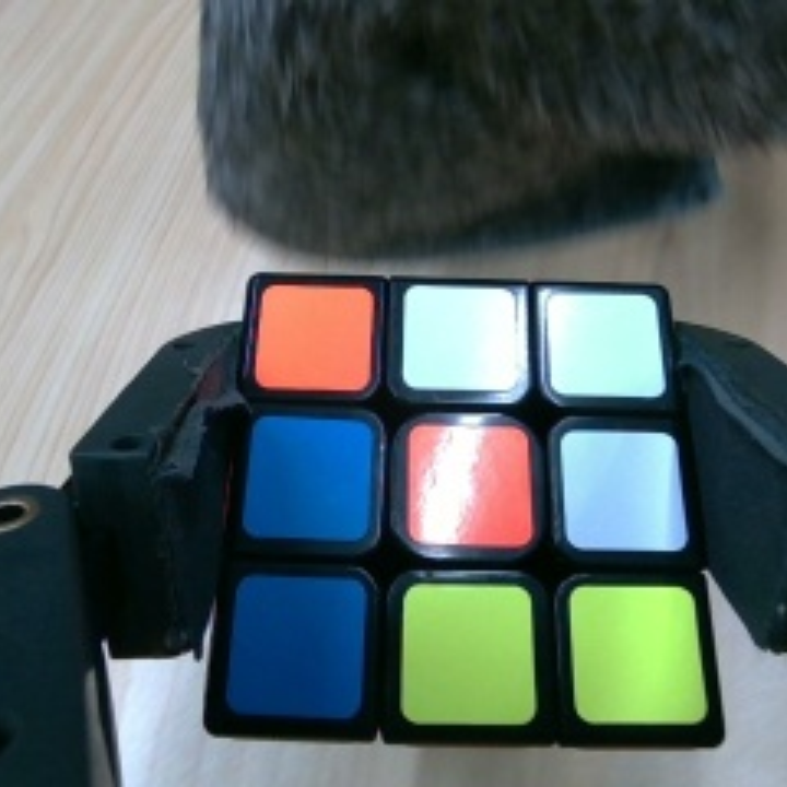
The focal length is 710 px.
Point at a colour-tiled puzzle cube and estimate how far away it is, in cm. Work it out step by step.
Location: (467, 506)
Edge pixels: (231, 506), (696, 516)
Size in pixels = sqrt((696 - 231)^2 + (516 - 506)^2) = 465 px
True size: about 5.9 cm
Depth = focal length * true size / size in pixels = 710 * 5.9 / 465 = 9.0 cm
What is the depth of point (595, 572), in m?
0.09
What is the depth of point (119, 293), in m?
0.24
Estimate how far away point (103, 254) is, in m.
0.26
